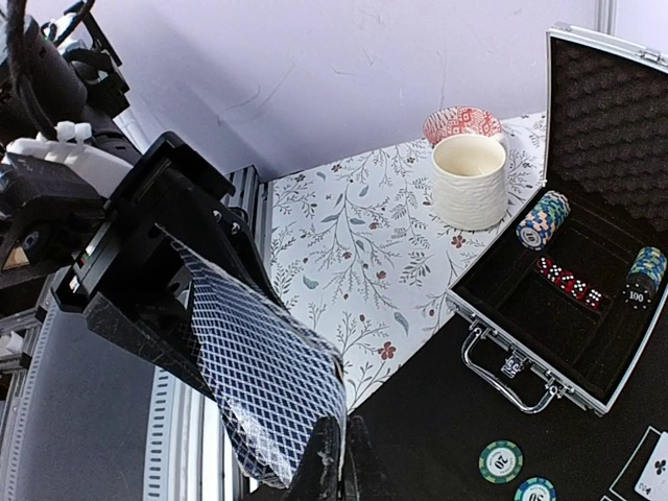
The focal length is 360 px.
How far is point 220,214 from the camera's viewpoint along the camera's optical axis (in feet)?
0.50

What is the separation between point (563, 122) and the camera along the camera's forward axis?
1.043 ft

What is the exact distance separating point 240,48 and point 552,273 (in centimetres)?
54.2

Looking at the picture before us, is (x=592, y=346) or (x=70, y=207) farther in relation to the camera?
(x=592, y=346)

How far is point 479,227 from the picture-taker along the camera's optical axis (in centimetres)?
41.2

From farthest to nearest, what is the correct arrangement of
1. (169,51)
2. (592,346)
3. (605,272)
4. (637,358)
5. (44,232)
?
(169,51), (605,272), (592,346), (637,358), (44,232)

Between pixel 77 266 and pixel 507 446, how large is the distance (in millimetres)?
342

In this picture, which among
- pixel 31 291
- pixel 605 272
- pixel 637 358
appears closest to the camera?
pixel 637 358

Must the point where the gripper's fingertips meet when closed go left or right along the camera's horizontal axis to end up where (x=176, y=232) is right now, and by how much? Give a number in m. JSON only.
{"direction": "left", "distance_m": 0.065}

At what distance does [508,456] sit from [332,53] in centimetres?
58.5

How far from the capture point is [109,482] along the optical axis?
0.32 meters

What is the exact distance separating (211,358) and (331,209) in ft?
1.36

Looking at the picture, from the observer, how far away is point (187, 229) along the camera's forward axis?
13.4 cm

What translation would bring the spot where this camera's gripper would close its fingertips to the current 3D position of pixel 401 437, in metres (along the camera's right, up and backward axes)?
(0.059, -0.123, -0.202)

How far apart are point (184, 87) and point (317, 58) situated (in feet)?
0.77

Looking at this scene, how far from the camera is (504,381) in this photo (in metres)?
0.30

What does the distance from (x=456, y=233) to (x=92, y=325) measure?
40.0 centimetres

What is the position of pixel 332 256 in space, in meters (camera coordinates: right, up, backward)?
(-0.004, -0.010, -0.463)

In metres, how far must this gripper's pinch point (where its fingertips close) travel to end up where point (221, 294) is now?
0.06

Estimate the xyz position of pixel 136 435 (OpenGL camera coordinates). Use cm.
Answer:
(-25.5, -23.8, -36.2)

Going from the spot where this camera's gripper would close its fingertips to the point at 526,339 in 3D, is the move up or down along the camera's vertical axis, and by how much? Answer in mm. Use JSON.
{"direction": "down", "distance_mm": 31}

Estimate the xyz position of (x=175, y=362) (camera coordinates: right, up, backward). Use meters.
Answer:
(-0.066, -0.047, -0.132)

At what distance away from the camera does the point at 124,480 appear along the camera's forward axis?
12.70 inches

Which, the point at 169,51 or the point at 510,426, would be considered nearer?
the point at 510,426

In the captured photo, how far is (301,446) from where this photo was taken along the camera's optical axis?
9.3 centimetres

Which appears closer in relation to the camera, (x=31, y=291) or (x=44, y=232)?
(x=44, y=232)

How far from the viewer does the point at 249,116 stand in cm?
58.8
